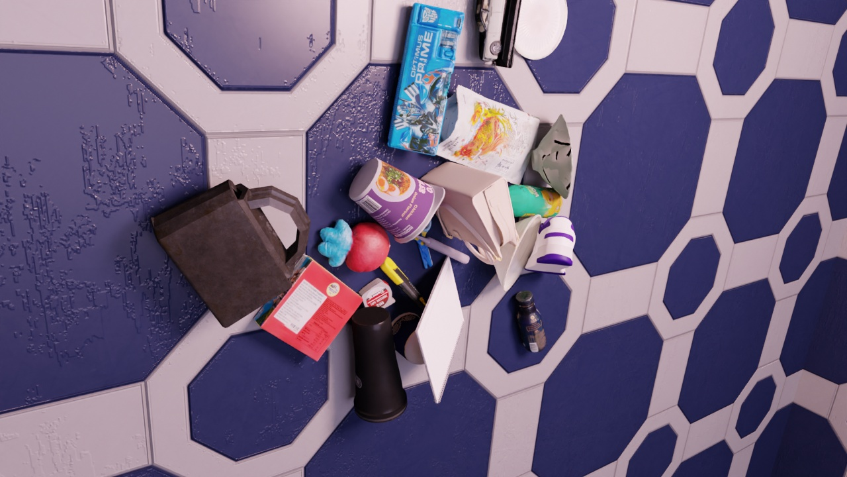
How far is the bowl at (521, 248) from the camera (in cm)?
128.5
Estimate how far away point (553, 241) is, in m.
1.26
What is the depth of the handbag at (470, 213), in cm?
113.6
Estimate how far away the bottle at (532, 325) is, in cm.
142.2
